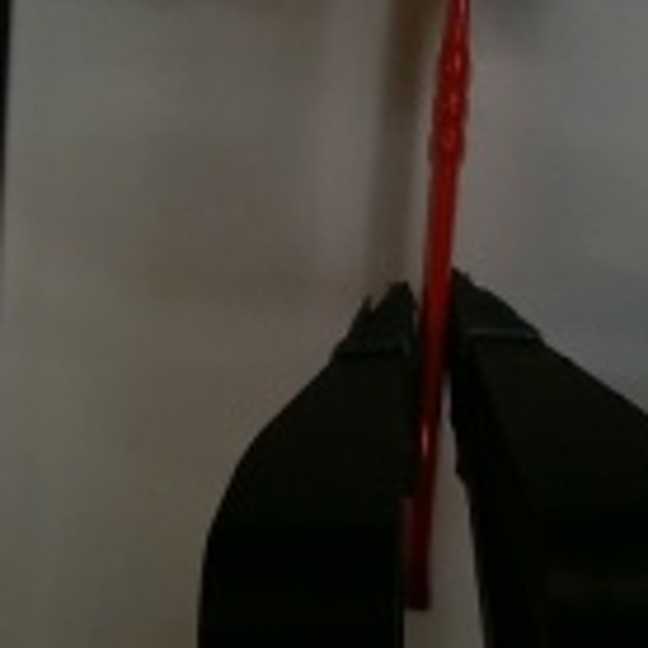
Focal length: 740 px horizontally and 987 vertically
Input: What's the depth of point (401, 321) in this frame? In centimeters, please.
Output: 11.7 cm
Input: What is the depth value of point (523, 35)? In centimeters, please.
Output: 16.1 cm
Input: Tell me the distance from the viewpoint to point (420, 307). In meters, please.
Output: 0.127 m
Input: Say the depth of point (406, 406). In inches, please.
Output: 3.9 in
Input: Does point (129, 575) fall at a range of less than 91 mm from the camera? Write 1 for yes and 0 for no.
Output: 0
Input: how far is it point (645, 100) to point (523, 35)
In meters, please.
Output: 0.029 m
